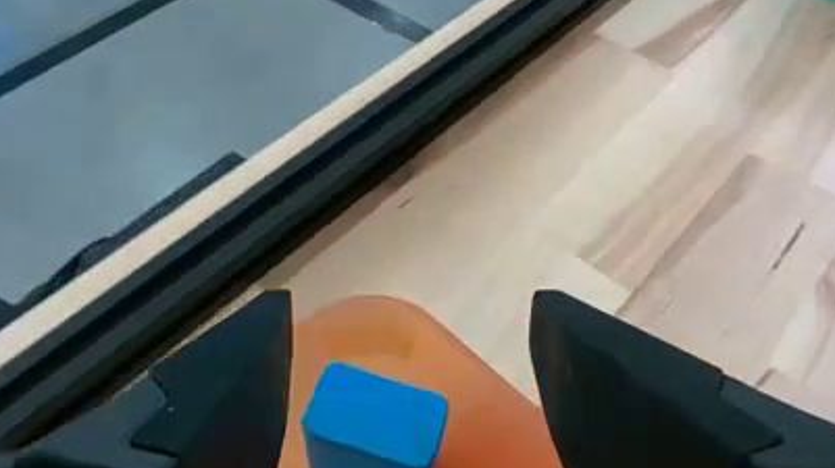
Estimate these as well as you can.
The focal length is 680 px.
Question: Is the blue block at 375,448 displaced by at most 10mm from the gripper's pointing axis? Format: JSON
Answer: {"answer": false}

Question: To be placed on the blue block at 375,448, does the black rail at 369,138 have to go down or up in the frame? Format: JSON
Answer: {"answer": "down"}

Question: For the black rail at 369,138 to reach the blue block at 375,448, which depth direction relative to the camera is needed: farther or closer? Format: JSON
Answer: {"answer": "closer"}

